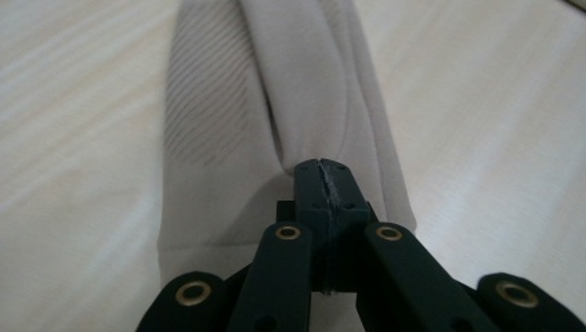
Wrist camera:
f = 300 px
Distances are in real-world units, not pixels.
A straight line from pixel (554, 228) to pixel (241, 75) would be 14.7 cm long.
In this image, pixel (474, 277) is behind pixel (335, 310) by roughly 2.7 cm.
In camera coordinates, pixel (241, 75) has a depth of 12.6 cm.
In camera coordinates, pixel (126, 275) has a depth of 10.5 cm.
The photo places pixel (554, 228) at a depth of 12.5 cm.
